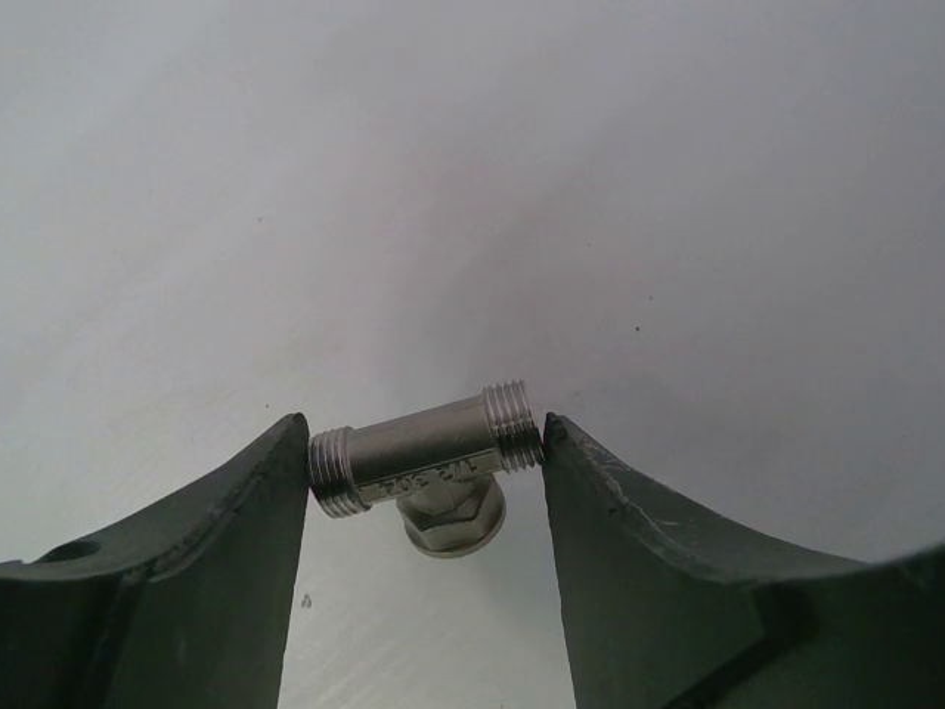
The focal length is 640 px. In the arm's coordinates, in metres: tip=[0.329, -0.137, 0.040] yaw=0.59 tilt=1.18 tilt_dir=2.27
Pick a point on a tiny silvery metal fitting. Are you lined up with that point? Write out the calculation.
Tiny silvery metal fitting: at (423, 458)
Spot straight below the gripper: (426, 432)
Error right in the image ~ 0.002 m
Error up in the image ~ -0.007 m
Image right, in the arm's axes = (cos(yaw), sin(yaw)) = (cos(0.59), sin(0.59)) = (0.831, 0.556)
Image up, in the arm's axes = (-sin(yaw), cos(yaw)) = (-0.556, 0.831)
Move = error right * image right + error up * image up = 0.002 * (0.831, 0.556) + (-0.007) * (-0.556, 0.831) = (0.006, -0.005) m
Target = tip + move = (0.329, -0.137) + (0.006, -0.005) = (0.335, -0.142) m
Length of the move = sqrt(0.006**2 + (-0.005)**2) = 0.008 m
Lined up (within 0.02 m)? 0.008 < 0.02, so yes
